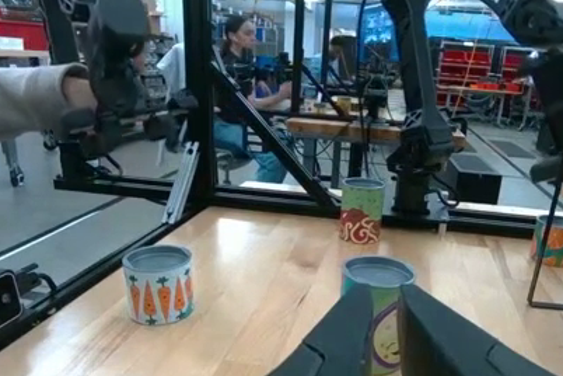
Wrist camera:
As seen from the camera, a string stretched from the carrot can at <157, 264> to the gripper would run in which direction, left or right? right
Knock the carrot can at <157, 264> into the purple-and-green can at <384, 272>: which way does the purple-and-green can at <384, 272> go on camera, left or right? right
